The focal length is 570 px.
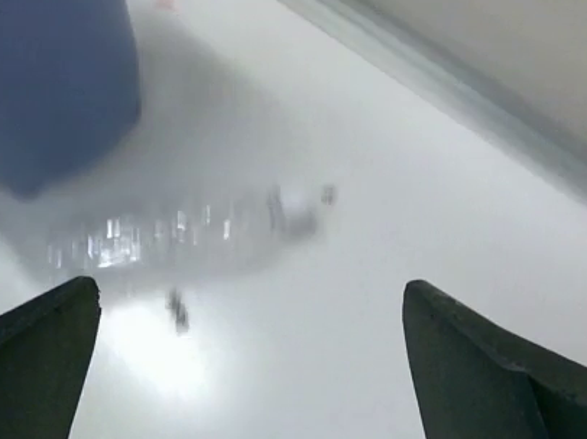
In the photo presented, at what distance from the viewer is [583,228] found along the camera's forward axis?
1.699 ft

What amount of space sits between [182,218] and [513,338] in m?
0.421

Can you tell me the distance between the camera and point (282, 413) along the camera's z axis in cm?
44.7

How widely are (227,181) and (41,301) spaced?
1.309 feet

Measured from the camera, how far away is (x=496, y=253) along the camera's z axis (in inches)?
19.88

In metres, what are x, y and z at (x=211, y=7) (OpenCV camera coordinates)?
(-0.086, -0.222, 0.589)

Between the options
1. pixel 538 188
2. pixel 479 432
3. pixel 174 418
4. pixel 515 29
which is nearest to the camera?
pixel 479 432

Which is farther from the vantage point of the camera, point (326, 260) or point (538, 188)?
point (538, 188)

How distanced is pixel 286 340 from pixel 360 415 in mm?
82

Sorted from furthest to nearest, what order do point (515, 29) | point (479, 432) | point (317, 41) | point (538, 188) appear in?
point (317, 41), point (538, 188), point (515, 29), point (479, 432)

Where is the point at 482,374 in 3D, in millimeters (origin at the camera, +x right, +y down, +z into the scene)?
(31, 25, 93)

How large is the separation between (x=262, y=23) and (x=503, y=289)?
0.350 metres

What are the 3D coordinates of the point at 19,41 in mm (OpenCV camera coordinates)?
(-155, -101, 312)

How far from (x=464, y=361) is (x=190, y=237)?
41.1 centimetres

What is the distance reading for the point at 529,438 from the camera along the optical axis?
7.7cm

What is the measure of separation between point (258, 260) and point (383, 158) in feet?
0.504

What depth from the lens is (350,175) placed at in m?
0.525

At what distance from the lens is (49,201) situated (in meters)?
0.502

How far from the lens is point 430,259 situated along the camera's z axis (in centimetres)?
50.0

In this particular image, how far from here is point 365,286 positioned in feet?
1.602

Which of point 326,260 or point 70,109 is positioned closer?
point 70,109

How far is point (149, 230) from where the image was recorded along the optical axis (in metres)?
0.495
